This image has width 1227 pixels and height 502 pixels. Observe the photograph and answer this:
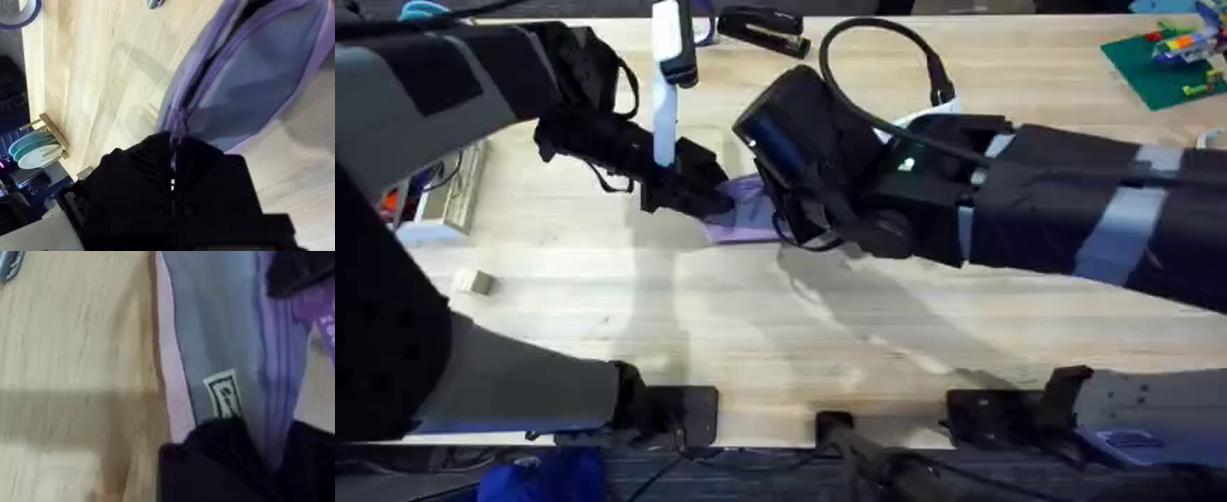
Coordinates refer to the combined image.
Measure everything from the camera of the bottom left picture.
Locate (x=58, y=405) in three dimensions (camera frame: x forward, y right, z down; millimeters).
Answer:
(254, -62, 16)

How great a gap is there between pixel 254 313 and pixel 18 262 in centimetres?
14.6

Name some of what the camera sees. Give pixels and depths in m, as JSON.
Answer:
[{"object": "bag", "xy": [215, 290], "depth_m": 0.201}]

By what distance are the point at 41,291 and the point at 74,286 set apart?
0.020 m

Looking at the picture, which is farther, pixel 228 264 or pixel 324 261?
pixel 228 264

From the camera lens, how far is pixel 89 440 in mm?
253

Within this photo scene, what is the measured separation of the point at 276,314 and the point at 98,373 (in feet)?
0.376

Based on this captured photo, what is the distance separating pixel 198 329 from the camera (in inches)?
8.26

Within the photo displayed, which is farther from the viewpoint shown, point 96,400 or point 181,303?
point 96,400

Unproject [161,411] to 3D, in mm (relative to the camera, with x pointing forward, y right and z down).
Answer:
(263, -4, 20)

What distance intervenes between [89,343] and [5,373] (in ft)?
0.166

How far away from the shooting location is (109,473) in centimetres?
25.3

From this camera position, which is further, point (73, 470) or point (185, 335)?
point (73, 470)

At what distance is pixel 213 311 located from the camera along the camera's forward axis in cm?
20.3

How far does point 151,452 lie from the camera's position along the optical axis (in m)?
0.258

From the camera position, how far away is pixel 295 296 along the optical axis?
18.4 cm

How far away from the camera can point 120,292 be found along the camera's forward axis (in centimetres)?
26.9

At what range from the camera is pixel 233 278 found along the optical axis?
19.4cm
